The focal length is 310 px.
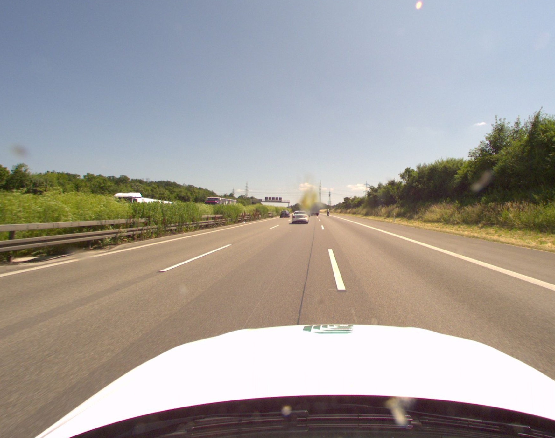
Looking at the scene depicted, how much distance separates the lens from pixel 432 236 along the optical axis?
626 inches

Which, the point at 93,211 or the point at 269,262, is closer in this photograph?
the point at 269,262

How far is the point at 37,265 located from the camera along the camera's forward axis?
10.4 meters

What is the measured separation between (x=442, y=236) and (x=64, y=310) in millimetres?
15711

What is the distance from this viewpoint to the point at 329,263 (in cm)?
862

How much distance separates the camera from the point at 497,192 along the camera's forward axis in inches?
876

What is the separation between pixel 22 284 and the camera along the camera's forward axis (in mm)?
7728

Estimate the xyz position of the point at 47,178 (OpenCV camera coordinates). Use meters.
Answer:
(-28.68, -5.17, 44.30)

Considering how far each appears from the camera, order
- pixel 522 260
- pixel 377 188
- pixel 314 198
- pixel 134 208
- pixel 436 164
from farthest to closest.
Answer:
1. pixel 314 198
2. pixel 377 188
3. pixel 436 164
4. pixel 134 208
5. pixel 522 260

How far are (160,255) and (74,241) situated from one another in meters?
3.20

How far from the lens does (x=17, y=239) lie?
10.9 meters

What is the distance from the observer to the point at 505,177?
70.6ft

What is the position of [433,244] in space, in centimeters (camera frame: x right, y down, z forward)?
(668, 109, 1227)

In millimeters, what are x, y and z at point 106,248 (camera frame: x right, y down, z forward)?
(-6818, 1148, 13944)

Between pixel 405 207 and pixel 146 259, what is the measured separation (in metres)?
36.3

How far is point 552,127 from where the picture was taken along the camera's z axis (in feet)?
56.1

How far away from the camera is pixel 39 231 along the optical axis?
1241cm

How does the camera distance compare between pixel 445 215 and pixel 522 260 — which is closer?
pixel 522 260

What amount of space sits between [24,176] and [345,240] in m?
43.3

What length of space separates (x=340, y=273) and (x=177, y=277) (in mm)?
3784

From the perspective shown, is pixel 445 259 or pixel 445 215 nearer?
pixel 445 259

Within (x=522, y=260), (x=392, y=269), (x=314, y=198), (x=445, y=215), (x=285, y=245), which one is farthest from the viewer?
(x=314, y=198)

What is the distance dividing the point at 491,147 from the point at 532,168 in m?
8.20
